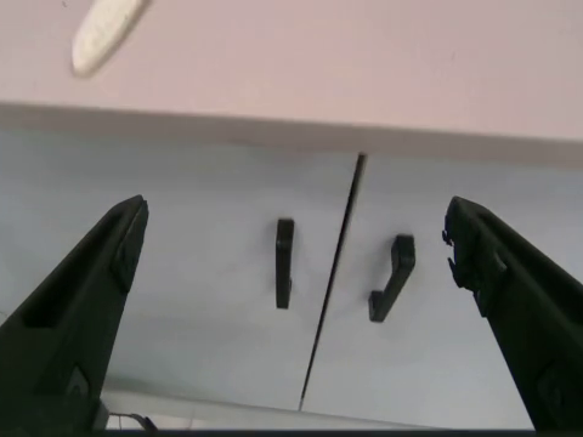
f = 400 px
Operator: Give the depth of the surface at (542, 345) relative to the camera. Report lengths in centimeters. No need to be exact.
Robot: 8 cm
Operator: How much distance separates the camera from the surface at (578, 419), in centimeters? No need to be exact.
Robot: 7 cm
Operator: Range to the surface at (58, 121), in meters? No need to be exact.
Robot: 0.19 m
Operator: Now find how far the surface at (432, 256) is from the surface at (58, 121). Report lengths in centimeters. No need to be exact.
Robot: 25 cm
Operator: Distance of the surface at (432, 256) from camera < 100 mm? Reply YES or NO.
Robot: NO
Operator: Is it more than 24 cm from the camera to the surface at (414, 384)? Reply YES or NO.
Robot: YES
